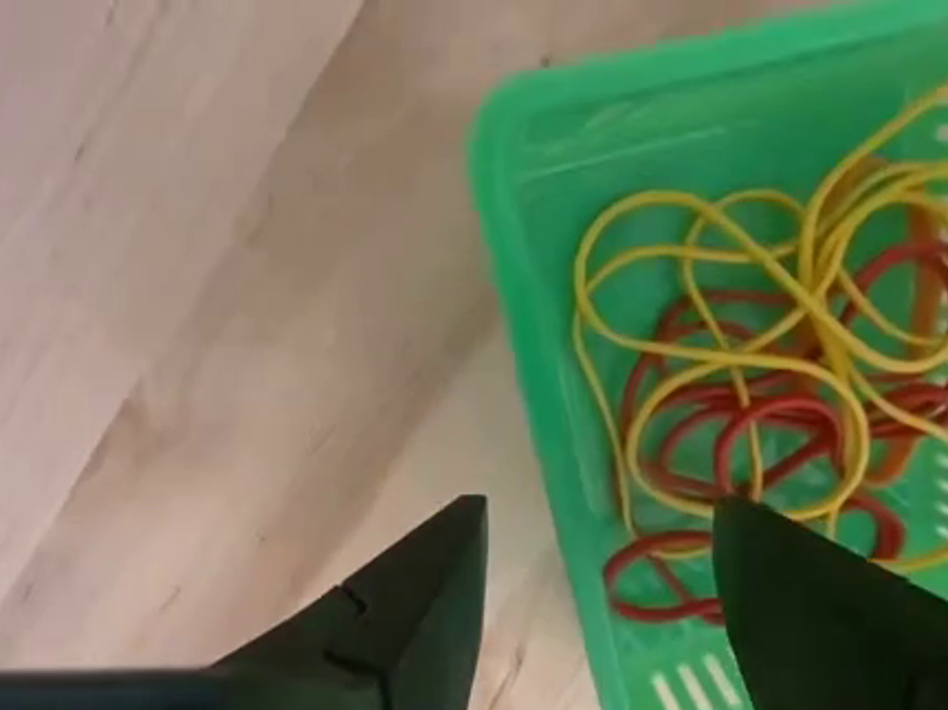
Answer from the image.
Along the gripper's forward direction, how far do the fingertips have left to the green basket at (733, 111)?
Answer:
~2 inches
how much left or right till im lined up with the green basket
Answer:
1 inch right
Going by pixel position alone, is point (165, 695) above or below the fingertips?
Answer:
below
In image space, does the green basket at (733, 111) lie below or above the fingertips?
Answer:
above
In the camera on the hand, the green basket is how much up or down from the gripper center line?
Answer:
2 inches up
